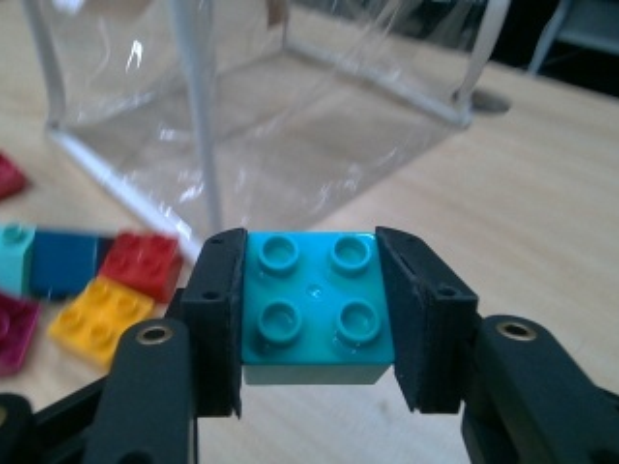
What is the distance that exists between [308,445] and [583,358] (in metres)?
0.134

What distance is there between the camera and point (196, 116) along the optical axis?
6.55 inches

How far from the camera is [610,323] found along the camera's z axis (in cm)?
21.7

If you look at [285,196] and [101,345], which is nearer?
[101,345]

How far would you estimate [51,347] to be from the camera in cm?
17.9

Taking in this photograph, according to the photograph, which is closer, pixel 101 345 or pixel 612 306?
pixel 101 345

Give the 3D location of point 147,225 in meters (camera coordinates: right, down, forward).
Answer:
(-0.093, -0.004, 0.236)

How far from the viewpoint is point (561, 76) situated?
1.858m

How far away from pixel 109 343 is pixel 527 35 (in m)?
2.111

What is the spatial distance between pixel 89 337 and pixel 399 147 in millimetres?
240

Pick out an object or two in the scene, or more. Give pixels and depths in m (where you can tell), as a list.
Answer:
- clear plastic bag (254,107)
- teal four-stud brick (312,298): 0.091 m

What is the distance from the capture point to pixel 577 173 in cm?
30.9

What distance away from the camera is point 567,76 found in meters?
1.849

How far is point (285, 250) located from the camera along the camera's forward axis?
97mm

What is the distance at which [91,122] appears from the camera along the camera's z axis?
12.06 inches

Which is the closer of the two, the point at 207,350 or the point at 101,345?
the point at 207,350

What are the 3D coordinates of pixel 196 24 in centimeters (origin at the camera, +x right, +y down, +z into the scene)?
(-4.3, -7.8, 15.5)
